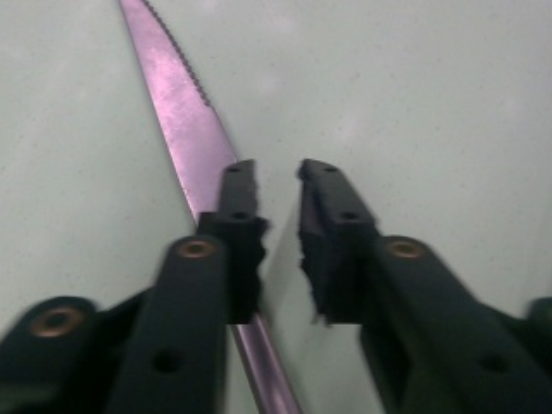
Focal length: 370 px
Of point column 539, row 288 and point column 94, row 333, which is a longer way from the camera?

point column 539, row 288

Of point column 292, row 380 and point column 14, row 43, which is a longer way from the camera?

point column 14, row 43

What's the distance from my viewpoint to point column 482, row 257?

12.7 cm

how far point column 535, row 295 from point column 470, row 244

2.5 cm

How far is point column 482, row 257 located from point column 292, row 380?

7.4 cm

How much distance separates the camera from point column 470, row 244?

12.8 cm

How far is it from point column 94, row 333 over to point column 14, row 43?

13.9 cm

